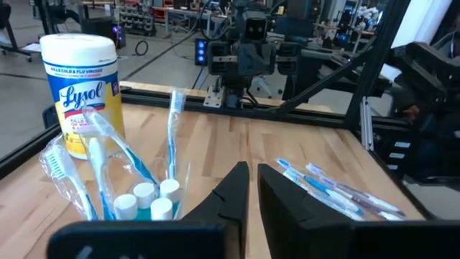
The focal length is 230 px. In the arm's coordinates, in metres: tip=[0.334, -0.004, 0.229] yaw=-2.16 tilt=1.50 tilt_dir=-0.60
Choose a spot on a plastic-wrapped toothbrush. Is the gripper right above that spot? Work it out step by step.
Plastic-wrapped toothbrush: pixel (177, 96)
Spot straight below the gripper: below the picture
Gap right in the picture ≈ -0.085 m
Gap up in the picture ≈ 0.240 m
Picture right, in the arm's axes = (cos(yaw), sin(yaw)) = (cos(-2.16), sin(-2.16)) = (-0.556, -0.831)
Picture up, in the arm's axes = (-sin(yaw), cos(yaw)) = (0.831, -0.556)
Move = gap right × picture right + gap up × picture up = -0.085 × (-0.556, -0.831) + 0.240 × (0.831, -0.556) = (0.247, -0.063) m
New position = tip + move = (0.334, -0.004) + (0.247, -0.063) = (0.581, -0.067) m
Length of the move = √(0.247² + (-0.063)²) = 0.255 m
Lined up (within 0.02 m)? 0.255 ≥ 0.02, so no
